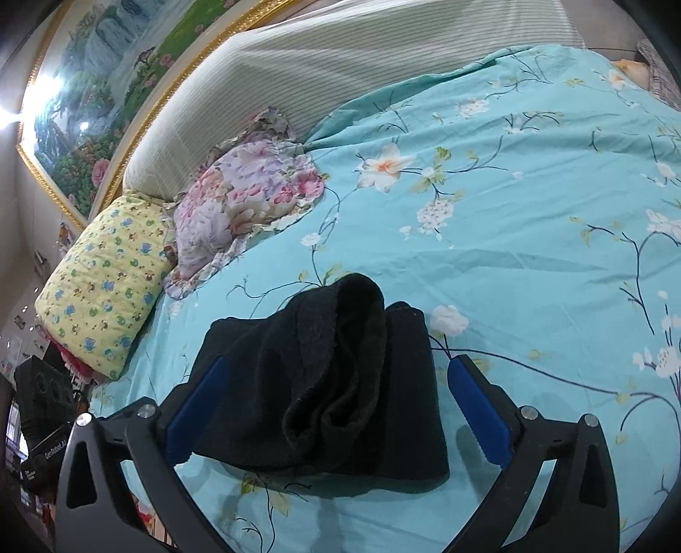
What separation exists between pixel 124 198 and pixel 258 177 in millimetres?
536

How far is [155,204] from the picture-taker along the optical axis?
0.63 m

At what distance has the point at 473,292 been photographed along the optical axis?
187 mm

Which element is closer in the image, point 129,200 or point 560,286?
point 560,286

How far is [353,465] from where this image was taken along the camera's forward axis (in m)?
0.13

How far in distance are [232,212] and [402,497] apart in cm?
52.8

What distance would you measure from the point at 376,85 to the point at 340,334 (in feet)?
1.76

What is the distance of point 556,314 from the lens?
0.429 ft

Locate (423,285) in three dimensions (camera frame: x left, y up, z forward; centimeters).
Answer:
(-7.5, -0.3, 22.5)

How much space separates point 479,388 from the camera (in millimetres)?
82

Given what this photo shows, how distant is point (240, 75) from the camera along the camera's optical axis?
1.339 ft

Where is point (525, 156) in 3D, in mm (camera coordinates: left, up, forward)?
(-214, 144, 219)

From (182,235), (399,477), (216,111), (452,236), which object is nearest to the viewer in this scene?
(399,477)

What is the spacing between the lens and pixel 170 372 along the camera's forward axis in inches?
15.73

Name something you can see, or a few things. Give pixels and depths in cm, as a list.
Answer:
- folded black fleece pants [340, 383]: 13.3 cm
- turquoise floral bedspread [531, 212]: 18.4 cm

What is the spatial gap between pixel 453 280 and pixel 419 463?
145 millimetres

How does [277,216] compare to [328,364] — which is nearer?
[328,364]

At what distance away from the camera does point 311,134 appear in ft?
1.69
